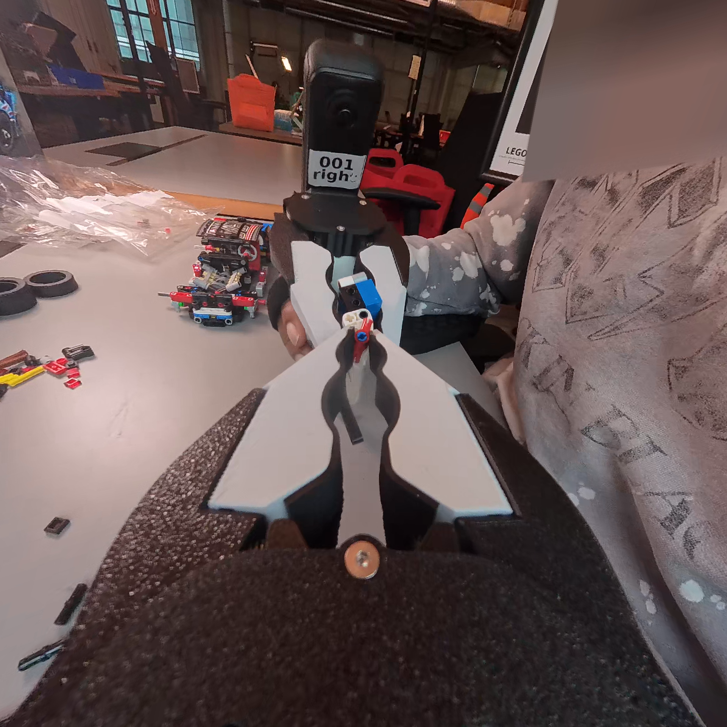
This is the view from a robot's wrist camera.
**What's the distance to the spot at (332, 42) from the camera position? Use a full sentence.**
The camera sees the spot at (332, 42) at a depth of 0.163 m.

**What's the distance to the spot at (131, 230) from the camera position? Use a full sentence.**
The camera sees the spot at (131, 230) at a depth of 0.440 m.

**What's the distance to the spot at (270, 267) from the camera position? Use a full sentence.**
The camera sees the spot at (270, 267) at a depth of 0.479 m.

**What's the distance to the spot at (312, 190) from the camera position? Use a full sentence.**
The camera sees the spot at (312, 190) at a depth of 0.231 m.

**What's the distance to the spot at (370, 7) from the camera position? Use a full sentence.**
The camera sees the spot at (370, 7) at a depth of 4.502 m.

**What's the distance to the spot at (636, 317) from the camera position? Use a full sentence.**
The camera sees the spot at (636, 317) at a depth of 0.192 m.

